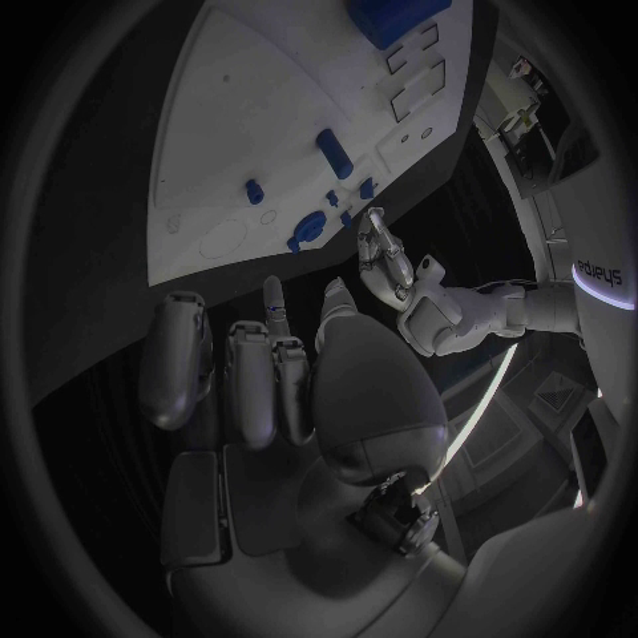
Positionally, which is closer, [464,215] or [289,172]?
[289,172]

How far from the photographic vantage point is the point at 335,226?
38.3cm

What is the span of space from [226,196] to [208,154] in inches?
1.64

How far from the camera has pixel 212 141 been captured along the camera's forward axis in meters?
0.078

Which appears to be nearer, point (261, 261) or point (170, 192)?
point (170, 192)

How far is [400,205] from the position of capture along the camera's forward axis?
51.6 cm

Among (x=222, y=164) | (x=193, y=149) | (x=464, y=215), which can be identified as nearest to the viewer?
(x=193, y=149)

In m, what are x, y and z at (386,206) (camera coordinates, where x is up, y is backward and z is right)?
(0.256, -0.447, 0.203)

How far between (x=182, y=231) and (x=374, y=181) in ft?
0.957

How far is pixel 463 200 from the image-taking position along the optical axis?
1.007 metres

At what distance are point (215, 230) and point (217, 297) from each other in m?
0.184

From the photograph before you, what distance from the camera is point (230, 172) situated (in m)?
0.108

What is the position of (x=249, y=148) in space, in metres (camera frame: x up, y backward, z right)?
(0.097, -0.100, -0.047)

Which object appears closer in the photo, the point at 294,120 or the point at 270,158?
the point at 294,120

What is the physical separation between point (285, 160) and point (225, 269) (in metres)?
0.181

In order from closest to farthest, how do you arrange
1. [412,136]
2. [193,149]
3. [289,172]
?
[193,149] < [289,172] < [412,136]

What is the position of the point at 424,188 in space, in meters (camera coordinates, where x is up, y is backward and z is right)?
(0.347, -0.464, 0.363)

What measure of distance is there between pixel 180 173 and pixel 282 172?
9.0cm

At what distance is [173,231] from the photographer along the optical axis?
0.129 m

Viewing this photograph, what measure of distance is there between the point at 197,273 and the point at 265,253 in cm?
12.0

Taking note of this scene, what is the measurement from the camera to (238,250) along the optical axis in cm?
23.5

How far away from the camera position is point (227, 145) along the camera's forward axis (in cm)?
8.7

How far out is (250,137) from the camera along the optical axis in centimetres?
9.2
